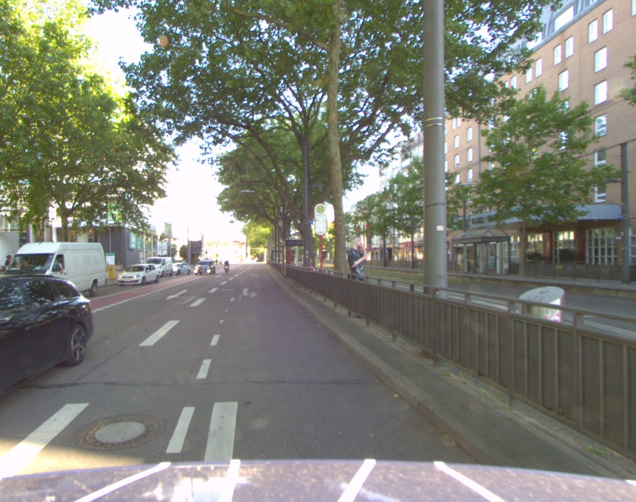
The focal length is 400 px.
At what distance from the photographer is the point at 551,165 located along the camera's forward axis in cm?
2541

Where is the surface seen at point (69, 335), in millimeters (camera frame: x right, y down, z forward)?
(-3514, 1188, 5002)

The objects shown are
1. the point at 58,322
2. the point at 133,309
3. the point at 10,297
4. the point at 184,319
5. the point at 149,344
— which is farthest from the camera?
the point at 133,309

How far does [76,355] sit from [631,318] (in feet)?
44.5

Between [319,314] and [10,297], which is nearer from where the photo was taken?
[10,297]

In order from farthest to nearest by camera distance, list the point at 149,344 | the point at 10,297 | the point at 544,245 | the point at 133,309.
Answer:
the point at 544,245 > the point at 133,309 > the point at 149,344 > the point at 10,297

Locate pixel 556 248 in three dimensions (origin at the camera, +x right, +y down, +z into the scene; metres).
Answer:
(22.25, -0.15, 44.30)

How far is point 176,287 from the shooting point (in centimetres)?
2328

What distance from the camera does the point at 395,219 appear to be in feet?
158

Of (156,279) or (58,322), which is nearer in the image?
(58,322)

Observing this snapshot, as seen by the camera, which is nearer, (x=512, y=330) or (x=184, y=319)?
(x=512, y=330)

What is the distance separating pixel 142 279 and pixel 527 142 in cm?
2421

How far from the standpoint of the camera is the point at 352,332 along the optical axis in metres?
8.17

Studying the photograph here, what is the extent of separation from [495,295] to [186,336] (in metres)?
14.4

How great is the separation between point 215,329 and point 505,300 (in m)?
12.1

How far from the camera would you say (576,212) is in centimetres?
2597

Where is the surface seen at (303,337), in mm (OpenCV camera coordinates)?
(-375, 1797, 8346)

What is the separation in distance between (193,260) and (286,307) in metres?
62.0

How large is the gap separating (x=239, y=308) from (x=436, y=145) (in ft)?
29.8

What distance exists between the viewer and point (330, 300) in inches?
445

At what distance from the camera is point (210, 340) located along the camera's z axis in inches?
310

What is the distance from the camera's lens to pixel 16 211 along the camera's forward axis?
2815cm

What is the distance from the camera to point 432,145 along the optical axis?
562 centimetres
